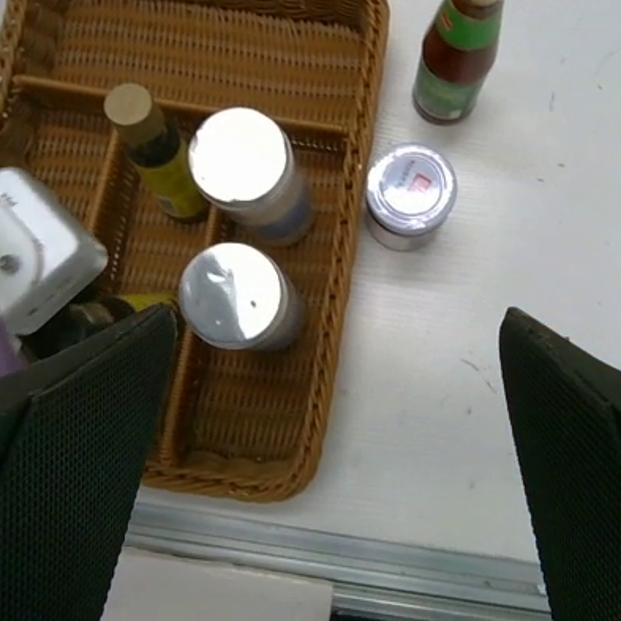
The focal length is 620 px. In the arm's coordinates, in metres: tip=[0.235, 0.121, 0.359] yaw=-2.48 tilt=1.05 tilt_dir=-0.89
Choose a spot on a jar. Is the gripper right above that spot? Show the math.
Jar: at (242, 163)
Where the gripper would land: (365, 346)
Offset right in the image ≈ -0.068 m
Offset up in the image ≈ 0.100 m
Image right, in the arm's axes = (cos(yaw), sin(yaw)) = (cos(-2.48), sin(-2.48)) = (-0.789, -0.614)
Image up, in the arm's axes = (-sin(yaw), cos(yaw)) = (0.614, -0.789)
Move = offset right × image right + offset up × image up = -0.068 × (-0.789, -0.614) + 0.100 × (0.614, -0.789) = (0.115, -0.037) m
Goal = tip + move = (0.235, 0.121) + (0.115, -0.037) = (0.350, 0.084) m
Distance to move = √(0.115² + (-0.037)²) = 0.121 m
Lined up (within 0.02 m)? 0.121 ≥ 0.02, so no
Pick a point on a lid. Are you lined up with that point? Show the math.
Lid: at (411, 184)
Where the gripper would land: (365, 346)
Offset right in the image ≈ 0.032 m
Offset up in the image ≈ 0.106 m
Image right, in the arm's axes = (cos(yaw), sin(yaw)) = (cos(-2.48), sin(-2.48)) = (-0.789, -0.614)
Image up, in the arm's axes = (-sin(yaw), cos(yaw)) = (0.614, -0.789)
Move = offset right × image right + offset up × image up = 0.032 × (-0.789, -0.614) + 0.106 × (0.614, -0.789) = (0.040, -0.103) m
Goal = tip + move = (0.235, 0.121) + (0.040, -0.103) = (0.275, 0.018) m
Distance to move = √(0.040² + (-0.103)²) = 0.110 m
Lined up (within 0.02 m)? 0.110 ≥ 0.02, so no
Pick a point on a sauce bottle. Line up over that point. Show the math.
Sauce bottle: at (460, 41)
Where the gripper would land: (365, 346)
Offset right in the image ≈ 0.061 m
Offset up in the image ≈ 0.188 m
Image right, in the arm's axes = (cos(yaw), sin(yaw)) = (cos(-2.48), sin(-2.48)) = (-0.789, -0.614)
Image up, in the arm's axes = (-sin(yaw), cos(yaw)) = (0.614, -0.789)
Move = offset right × image right + offset up × image up = 0.061 × (-0.789, -0.614) + 0.188 × (0.614, -0.789) = (0.067, -0.186) m
Goal = tip + move = (0.235, 0.121) + (0.067, -0.186) = (0.302, -0.065) m
Distance to move = √(0.067² + (-0.186)²) = 0.198 m
Lined up already (within 0.02 m)? 0.198 ≥ 0.02, so no
